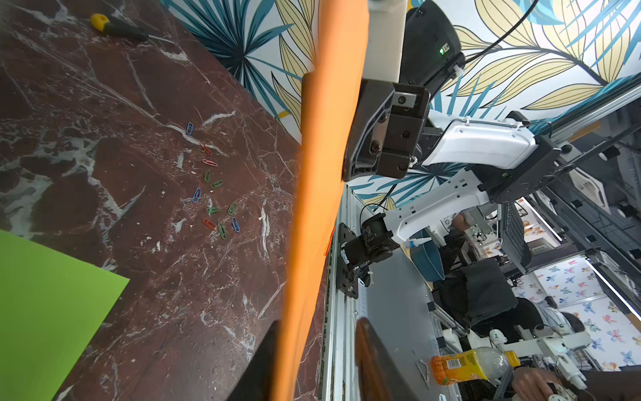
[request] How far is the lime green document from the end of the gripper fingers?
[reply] Approximately 0.273 metres.
